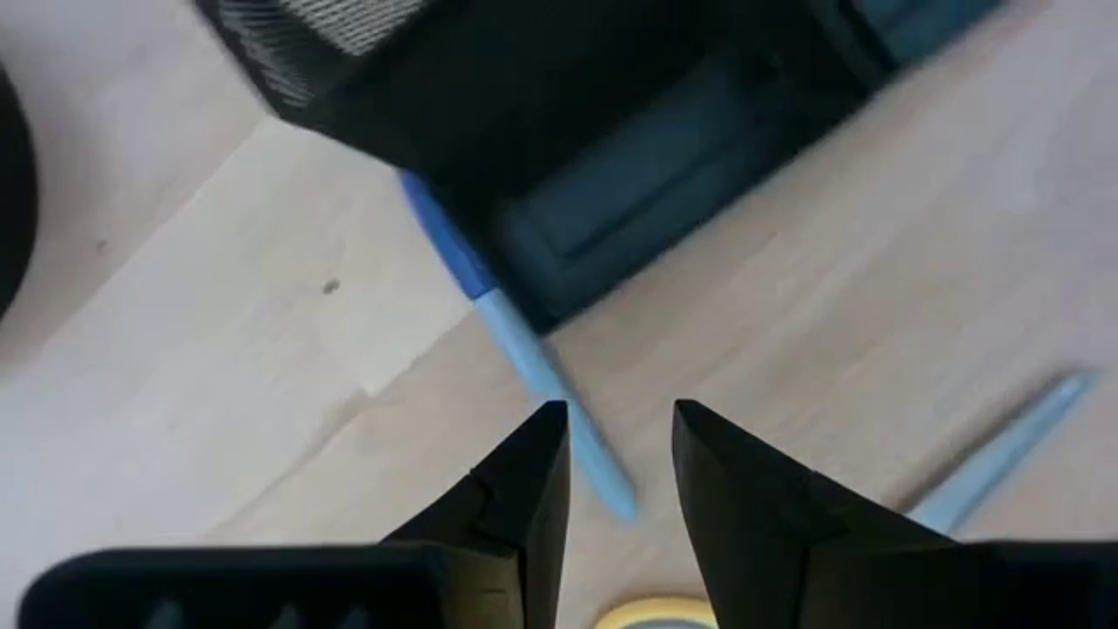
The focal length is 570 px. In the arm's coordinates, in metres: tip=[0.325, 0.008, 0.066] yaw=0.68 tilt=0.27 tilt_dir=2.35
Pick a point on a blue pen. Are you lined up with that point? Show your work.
Blue pen: pixel (521, 346)
Going straight down, the gripper lands at: (601, 360)
Error right in the image ~ -0.025 m
Error up in the image ~ 0.005 m
Image right, in the arm's axes = (cos(yaw), sin(yaw)) = (cos(0.68), sin(0.68)) = (0.778, 0.629)
Image up, in the arm's axes = (-sin(yaw), cos(yaw)) = (-0.629, 0.778)
Move = error right * image right + error up * image up = -0.025 * (0.778, 0.629) + 0.005 * (-0.629, 0.778) = (-0.023, -0.012) m
Target = tip + move = (0.325, 0.008) + (-0.023, -0.012) = (0.302, -0.004) m
Distance to move = sqrt((-0.023)**2 + (-0.012)**2) = 0.026 m
Lined up (within 0.02 m)? 0.026 >= 0.02, so no
